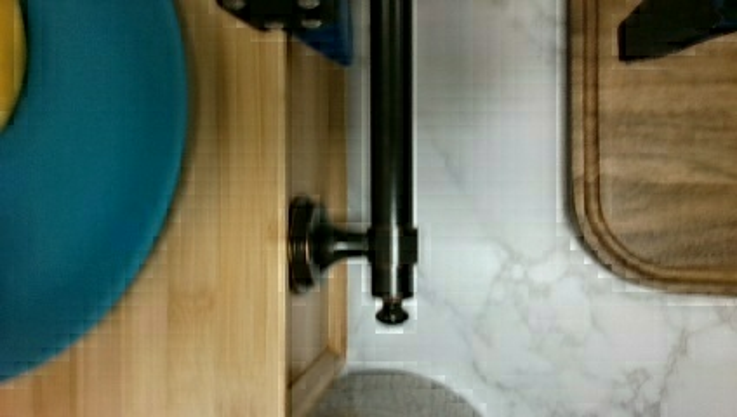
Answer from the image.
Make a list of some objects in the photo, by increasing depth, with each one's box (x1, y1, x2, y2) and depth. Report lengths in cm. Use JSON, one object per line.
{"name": "yellow object", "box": [0, 0, 26, 132], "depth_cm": 22.1}
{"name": "blue plate", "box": [0, 0, 188, 381], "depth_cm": 23.1}
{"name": "brown wooden cutting board", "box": [568, 0, 737, 292], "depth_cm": 31.0}

